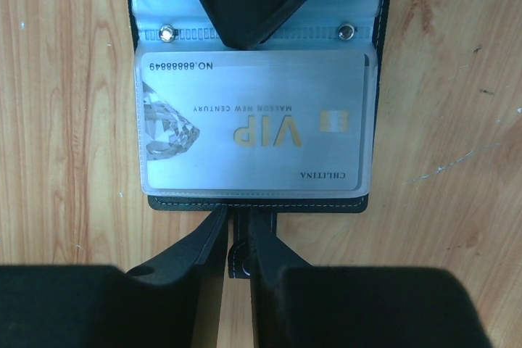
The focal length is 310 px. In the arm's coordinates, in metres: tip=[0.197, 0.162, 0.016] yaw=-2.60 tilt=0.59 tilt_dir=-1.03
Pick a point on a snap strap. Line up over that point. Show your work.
Snap strap: at (237, 257)
Spot straight below the gripper: (236, 209)
Gap right in the picture ≈ 0.001 m
Gap up in the picture ≈ -0.022 m
Picture right, in the arm's axes = (cos(yaw), sin(yaw)) = (cos(-2.60), sin(-2.60)) = (-0.857, -0.516)
Picture up, in the arm's axes = (-sin(yaw), cos(yaw)) = (0.516, -0.857)
Move = gap right * picture right + gap up * picture up = 0.001 * (-0.857, -0.516) + (-0.022) * (0.516, -0.857) = (-0.012, 0.018) m
New position = tip + move = (0.197, 0.162) + (-0.012, 0.018) = (0.185, 0.180) m
Distance to move = sqrt((-0.012)^2 + 0.018^2) = 0.022 m
Lined up already (within 0.02 m)? 0.022 >= 0.02, so no
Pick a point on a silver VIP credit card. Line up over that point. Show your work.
Silver VIP credit card: at (254, 125)
Spot straight below the gripper: (236, 209)
Gap right in the picture ≈ 0.009 m
Gap up in the picture ≈ 0.044 m
Picture right, in the arm's axes = (cos(yaw), sin(yaw)) = (cos(-2.60), sin(-2.60)) = (-0.857, -0.516)
Picture up, in the arm's axes = (-sin(yaw), cos(yaw)) = (0.516, -0.857)
Move = gap right * picture right + gap up * picture up = 0.009 * (-0.857, -0.516) + 0.044 * (0.516, -0.857) = (0.015, -0.042) m
New position = tip + move = (0.197, 0.162) + (0.015, -0.042) = (0.212, 0.120) m
Distance to move = sqrt(0.015^2 + (-0.042)^2) = 0.045 m
Lined up already (within 0.02 m)? 0.045 >= 0.02, so no
